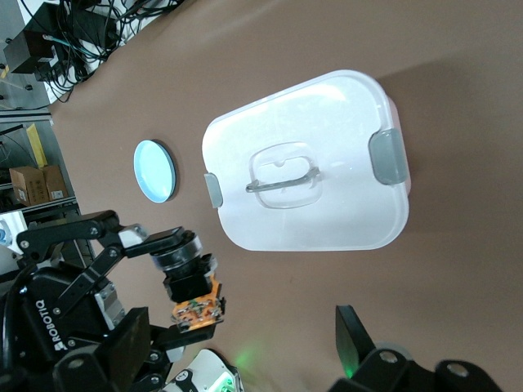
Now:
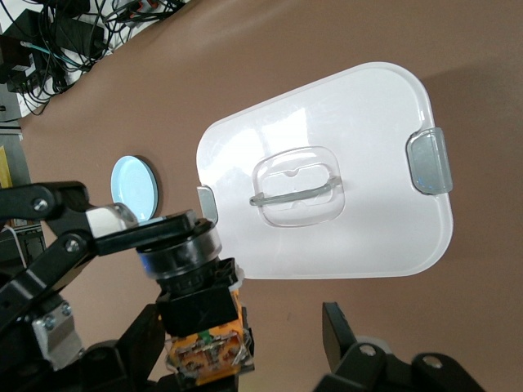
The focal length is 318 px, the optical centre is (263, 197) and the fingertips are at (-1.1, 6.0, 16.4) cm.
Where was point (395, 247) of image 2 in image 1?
[362, 227]
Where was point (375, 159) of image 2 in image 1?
[345, 154]
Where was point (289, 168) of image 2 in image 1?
[278, 159]
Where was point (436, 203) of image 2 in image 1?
[393, 192]
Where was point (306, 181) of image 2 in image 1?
[291, 171]
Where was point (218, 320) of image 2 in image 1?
[199, 293]
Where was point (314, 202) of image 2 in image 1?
[298, 188]
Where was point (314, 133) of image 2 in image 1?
[295, 131]
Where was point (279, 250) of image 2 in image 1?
[272, 227]
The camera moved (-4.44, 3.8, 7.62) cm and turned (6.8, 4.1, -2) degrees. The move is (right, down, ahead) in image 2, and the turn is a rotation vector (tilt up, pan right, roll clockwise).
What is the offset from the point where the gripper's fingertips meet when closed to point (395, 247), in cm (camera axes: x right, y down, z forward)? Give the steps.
In image 1: (362, 227)
Lens distortion: small
Corrected for the turn = (362, 227) rotated by (-6.8, -4.1, 2) degrees = (337, 268)
Disparity in x = 337 - 395 = -58 px
Pixels from centre = 337 - 263 = 74 px
Depth = (focal length · move right - pixels from centre · move ahead) / disparity = (318 · (-4.44) - 74 · 7.62) / (-58) = (-1411.92 - 563.88) / (-58) = -1975.8 / (-58) = 34.1 cm
Right of the camera ≈ 14.2 cm
Down from the camera ≈ 5.5 cm
From the fingertips = (right, down, depth) - fingertips = (14.2, 5.5, 34.1) - (-1.1, 6.0, 16.4) = (15.3, -0.5, 17.7) cm
Between the fingers? no
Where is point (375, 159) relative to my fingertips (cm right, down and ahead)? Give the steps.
In image 1: (345, 154)
Lens distortion: small
Corrected for the turn = (345, 154) rotated by (-6.8, -4.1, 2) degrees = (321, 195)
Disparity in x = 321 - 375 = -54 px
Pixels from centre = 321 - 263 = 58 px
Depth = (focal length · move right - pixels from centre · move ahead) / disparity = (318 · (-4.44) - 58 · 7.62) / (-54) = (-1411.92 - 441.96) / (-54) = -1853.88 / (-54) = 34.3 cm
Right of the camera = (x - centre x) · depth / focal length = (375 - 263) · 34.3 / 318 = 12.1 cm
Down from the camera = (y - centre y) · depth / focal length = (159 - 197) · 34.3 / 318 = -4.1 cm
From the fingertips = (right, down, depth) - fingertips = (12.1, -4.1, 34.3) - (-1.1, 6.0, 16.4) = (13.2, -10.1, 17.9) cm
Between the fingers? no
